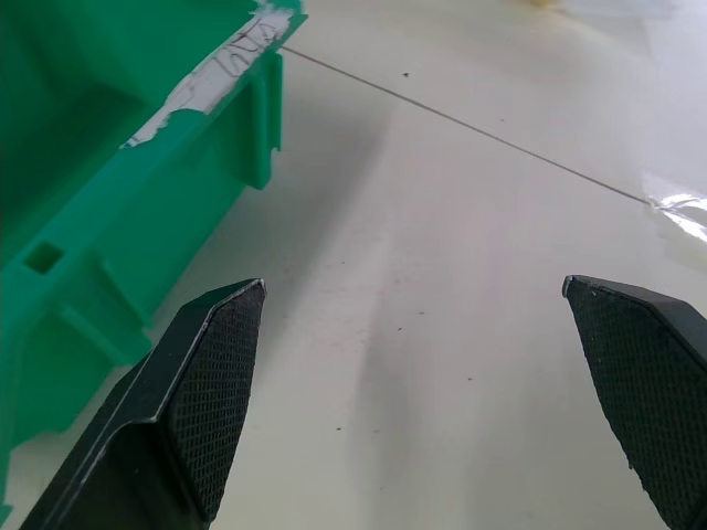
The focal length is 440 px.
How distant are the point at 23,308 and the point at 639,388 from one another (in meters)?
0.12

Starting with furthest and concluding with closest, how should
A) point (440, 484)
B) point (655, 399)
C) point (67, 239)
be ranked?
point (440, 484) > point (67, 239) > point (655, 399)

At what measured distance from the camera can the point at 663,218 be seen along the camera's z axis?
23.6 centimetres

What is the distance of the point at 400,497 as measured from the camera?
0.485ft

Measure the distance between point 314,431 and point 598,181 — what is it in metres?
0.20

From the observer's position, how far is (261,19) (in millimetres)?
147

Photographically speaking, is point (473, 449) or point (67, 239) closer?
point (67, 239)

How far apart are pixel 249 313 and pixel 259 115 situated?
9.3 centimetres

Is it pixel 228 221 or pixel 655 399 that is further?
pixel 228 221

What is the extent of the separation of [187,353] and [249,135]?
122 millimetres

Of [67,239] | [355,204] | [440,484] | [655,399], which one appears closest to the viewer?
[655,399]

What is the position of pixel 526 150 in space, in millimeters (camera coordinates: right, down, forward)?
(102, -65, 247)

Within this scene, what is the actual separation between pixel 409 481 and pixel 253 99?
0.14 meters

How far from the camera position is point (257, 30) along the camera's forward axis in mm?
144

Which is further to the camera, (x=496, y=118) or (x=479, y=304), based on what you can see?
(x=496, y=118)

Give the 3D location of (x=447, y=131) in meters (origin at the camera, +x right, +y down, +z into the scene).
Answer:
(0.056, -0.075, 0.244)

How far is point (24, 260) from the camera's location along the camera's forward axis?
9.2 centimetres

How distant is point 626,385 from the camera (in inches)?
3.04

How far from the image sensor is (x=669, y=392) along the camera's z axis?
67 millimetres

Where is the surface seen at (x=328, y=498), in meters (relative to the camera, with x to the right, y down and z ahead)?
(-0.006, 0.078, 0.144)

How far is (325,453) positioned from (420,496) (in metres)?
0.04

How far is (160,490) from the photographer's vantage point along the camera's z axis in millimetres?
60

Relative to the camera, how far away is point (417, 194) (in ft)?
0.71
